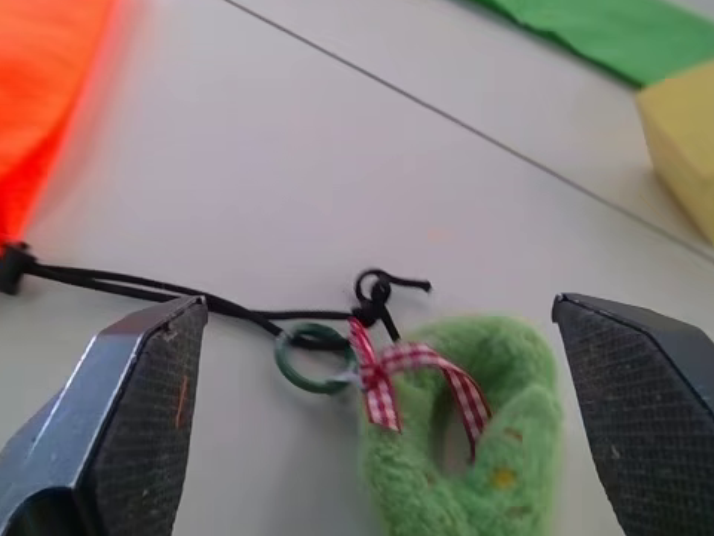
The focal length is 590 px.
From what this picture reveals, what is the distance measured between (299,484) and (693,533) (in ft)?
0.28

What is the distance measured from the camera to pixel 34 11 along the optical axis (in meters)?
0.22

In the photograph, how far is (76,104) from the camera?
20.3 cm

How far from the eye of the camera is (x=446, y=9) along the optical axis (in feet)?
1.19

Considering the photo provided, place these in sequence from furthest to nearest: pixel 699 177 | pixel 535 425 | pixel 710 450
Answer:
pixel 699 177 → pixel 535 425 → pixel 710 450

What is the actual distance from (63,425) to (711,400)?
7.2 cm

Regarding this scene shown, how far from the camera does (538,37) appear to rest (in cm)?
36.3

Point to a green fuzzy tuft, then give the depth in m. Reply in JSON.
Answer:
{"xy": [469, 449], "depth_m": 0.143}

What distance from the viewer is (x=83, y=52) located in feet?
0.71

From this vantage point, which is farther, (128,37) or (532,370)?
(128,37)

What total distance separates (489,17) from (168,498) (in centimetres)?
36.1

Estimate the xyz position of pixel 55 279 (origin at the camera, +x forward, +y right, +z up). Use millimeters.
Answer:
(153, -81, -3)

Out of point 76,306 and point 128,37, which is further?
point 128,37

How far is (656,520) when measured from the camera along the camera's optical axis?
0.07m

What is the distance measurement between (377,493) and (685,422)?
2.78 inches

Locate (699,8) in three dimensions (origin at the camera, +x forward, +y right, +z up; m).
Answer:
(0.462, 0.259, 0.196)

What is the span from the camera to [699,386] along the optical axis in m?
0.07

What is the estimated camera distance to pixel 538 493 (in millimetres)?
124
